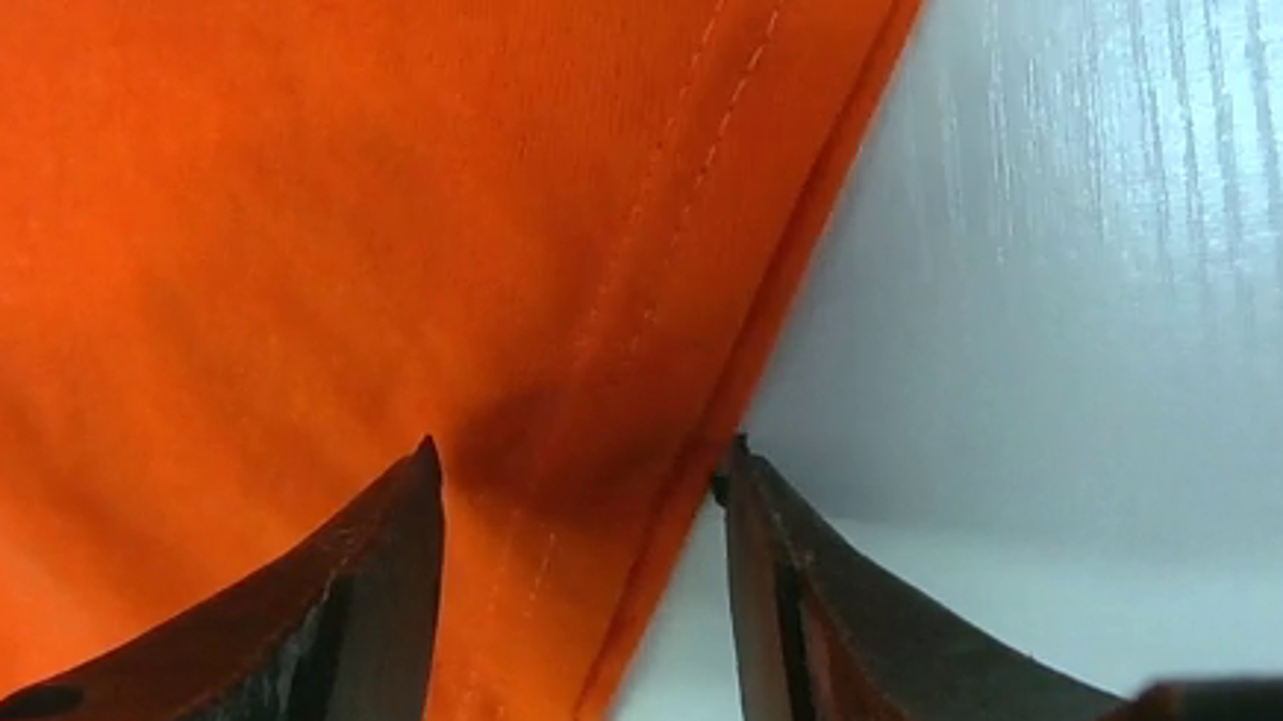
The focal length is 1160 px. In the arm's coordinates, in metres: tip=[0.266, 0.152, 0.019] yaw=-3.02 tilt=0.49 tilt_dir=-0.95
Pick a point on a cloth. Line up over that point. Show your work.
Cloth: pixel (257, 51)
Spot straight below the gripper: (602, 449)
Offset right in the image ≈ -0.044 m
Offset up in the image ≈ 0.052 m
Image right, in the arm's axes = (cos(yaw), sin(yaw)) = (cos(-3.02), sin(-3.02)) = (-0.993, -0.121)
Image up, in the arm's axes = (-sin(yaw), cos(yaw)) = (0.121, -0.993)
Move = offset right · image right + offset up · image up = -0.044 · (-0.993, -0.121) + 0.052 · (0.121, -0.993) = (0.050, -0.046) m
New position = tip + move = (0.266, 0.152) + (0.050, -0.046) = (0.316, 0.106) m
Distance to move = √(0.050² + (-0.046)²) = 0.068 m
Lined up to begin with (within 0.02 m)? 0.068 ≥ 0.02, so no
